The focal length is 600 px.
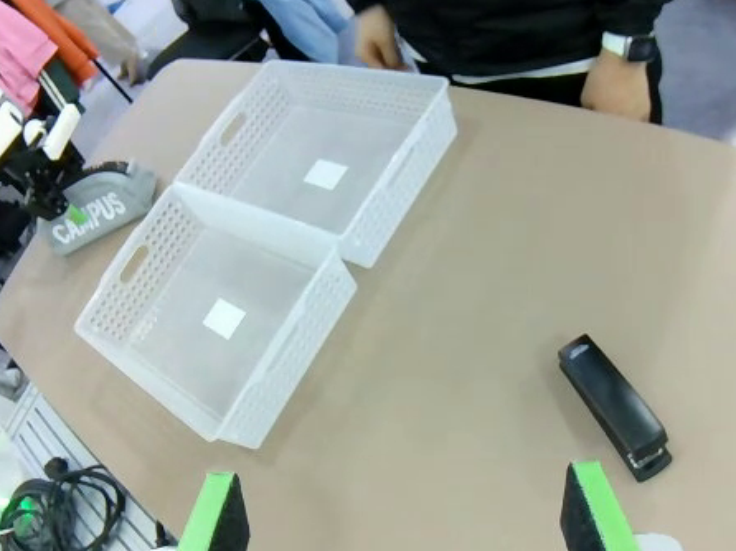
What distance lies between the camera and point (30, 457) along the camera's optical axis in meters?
0.89

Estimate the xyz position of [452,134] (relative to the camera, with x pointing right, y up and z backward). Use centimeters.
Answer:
(9.3, 15.8, -65.3)

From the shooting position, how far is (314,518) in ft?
1.64

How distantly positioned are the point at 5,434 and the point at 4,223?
2399 millimetres

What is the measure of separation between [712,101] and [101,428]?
182.7 cm

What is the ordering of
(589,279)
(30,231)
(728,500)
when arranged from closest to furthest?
(728,500), (589,279), (30,231)

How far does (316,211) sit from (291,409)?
23.4 cm

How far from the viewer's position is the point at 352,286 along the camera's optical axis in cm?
59.6

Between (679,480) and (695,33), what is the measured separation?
6.282 ft

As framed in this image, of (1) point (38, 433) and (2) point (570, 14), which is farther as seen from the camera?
(1) point (38, 433)

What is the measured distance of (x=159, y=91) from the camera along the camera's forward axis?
3.358 feet

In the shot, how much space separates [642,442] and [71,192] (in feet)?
2.62

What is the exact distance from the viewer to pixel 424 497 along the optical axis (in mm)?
470

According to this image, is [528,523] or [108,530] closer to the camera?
[528,523]

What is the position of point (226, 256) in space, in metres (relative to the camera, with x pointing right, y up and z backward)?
(-0.169, 0.024, -0.708)

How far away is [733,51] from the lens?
1650 mm

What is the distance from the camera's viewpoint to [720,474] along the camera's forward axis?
37.8 cm

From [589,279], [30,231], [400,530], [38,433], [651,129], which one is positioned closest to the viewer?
[400,530]

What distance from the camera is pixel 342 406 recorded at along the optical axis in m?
0.55

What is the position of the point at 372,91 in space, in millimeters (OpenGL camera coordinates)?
(4, 216, -684)

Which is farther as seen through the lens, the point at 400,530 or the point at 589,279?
the point at 589,279

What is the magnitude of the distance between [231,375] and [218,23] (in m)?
2.08

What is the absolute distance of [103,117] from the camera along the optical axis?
3004 mm
